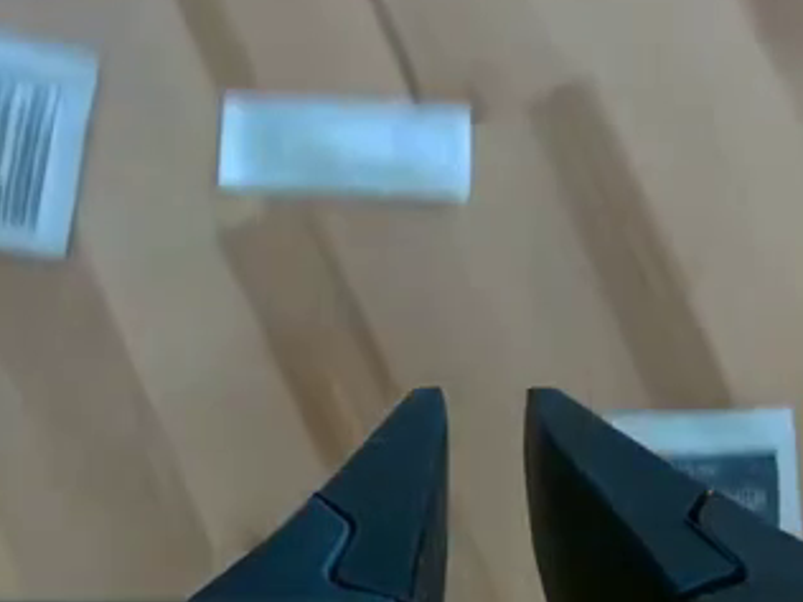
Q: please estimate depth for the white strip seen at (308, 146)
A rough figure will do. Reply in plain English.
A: Roughly 20 centimetres from the viewpoint.
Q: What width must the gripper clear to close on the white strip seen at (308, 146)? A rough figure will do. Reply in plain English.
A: roughly 2 centimetres
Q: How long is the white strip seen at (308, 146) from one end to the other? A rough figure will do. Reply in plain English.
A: It comes to about 6 centimetres.
